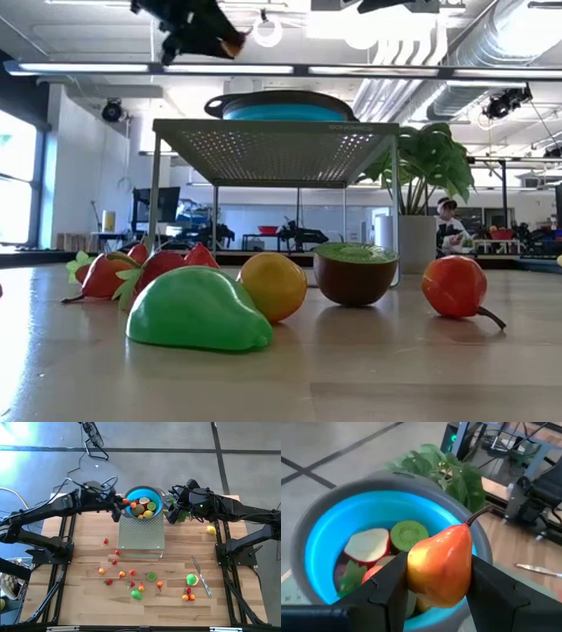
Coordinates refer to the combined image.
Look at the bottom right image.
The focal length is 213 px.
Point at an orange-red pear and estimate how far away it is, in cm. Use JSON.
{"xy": [441, 565], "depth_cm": 8.6}
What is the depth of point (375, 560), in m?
0.244
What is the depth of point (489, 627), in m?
0.076
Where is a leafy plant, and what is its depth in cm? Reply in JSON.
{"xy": [444, 470], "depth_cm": 36.1}
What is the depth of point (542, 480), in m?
0.553
